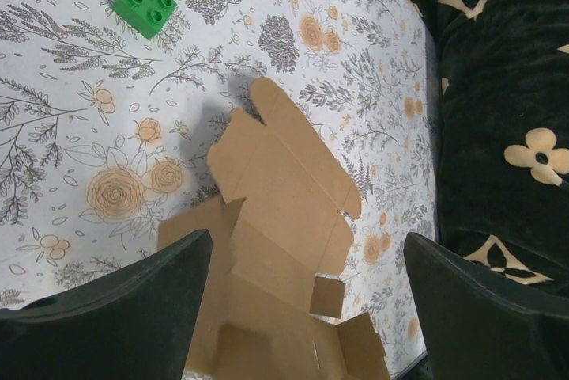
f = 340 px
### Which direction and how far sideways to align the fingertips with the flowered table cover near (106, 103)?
My estimate is 15.0 cm left.

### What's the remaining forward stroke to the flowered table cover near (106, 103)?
The flowered table cover near (106, 103) is 12.7 cm ahead.

